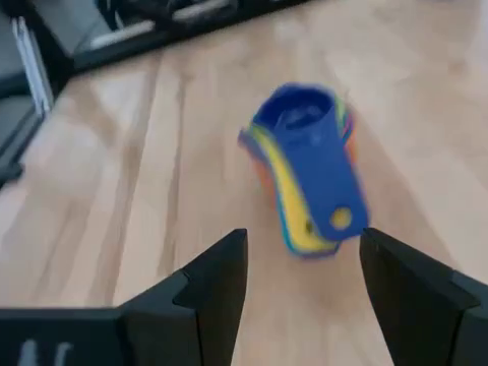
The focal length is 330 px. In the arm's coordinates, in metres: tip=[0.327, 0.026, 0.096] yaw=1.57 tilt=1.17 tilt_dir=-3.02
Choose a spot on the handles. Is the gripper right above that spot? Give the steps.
Handles: pixel (312, 193)
Going straight down, the gripper lands at: (342, 350)
Offset right in the picture ~ 0.001 m
Offset up in the picture ~ 0.063 m
Picture right, in the arm's axes = (cos(yaw), sin(yaw)) = (cos(1.57), sin(1.57)) = (0.001, 1.000)
Picture up, in the arm's axes = (-sin(yaw), cos(yaw)) = (-1.000, 0.001)
Move = offset right * picture right + offset up * picture up = 0.001 * (0.001, 1.000) + 0.063 * (-1.000, 0.001) = (-0.063, 0.001) m
Goal = tip + move = (0.327, 0.026) + (-0.063, 0.001) = (0.264, 0.027) m
Distance to move = sqrt((-0.063)**2 + 0.001**2) = 0.063 m
Lined up (within 0.02 m)? 0.063 >= 0.02, so no
